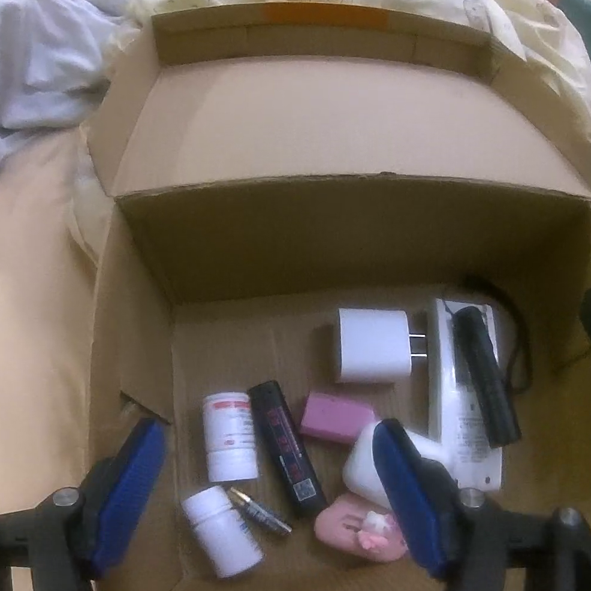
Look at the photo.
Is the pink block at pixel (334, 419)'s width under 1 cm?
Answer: no
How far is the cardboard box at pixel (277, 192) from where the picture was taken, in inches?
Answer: 6.1 in
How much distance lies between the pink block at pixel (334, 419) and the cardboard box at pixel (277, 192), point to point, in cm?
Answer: 12.3 cm
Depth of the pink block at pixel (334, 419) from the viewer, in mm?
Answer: 198 mm
